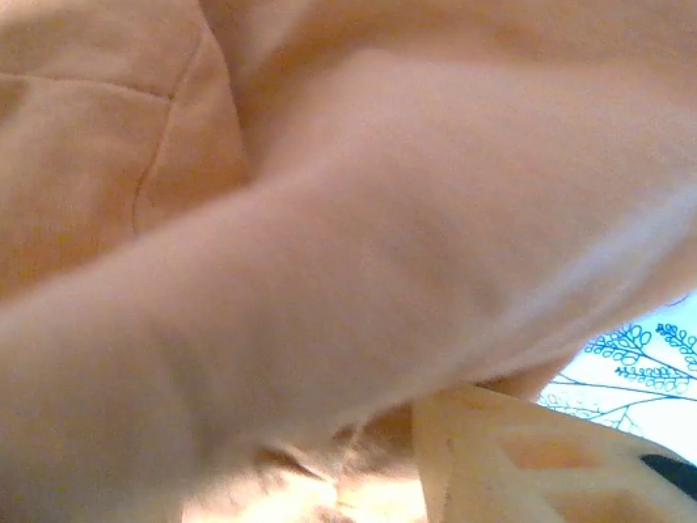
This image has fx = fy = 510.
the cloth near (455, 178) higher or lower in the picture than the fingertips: higher
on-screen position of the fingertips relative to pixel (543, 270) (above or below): below
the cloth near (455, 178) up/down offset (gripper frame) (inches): 1.5 up
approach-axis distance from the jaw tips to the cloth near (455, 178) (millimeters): 12
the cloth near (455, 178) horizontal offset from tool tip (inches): 1.0 right
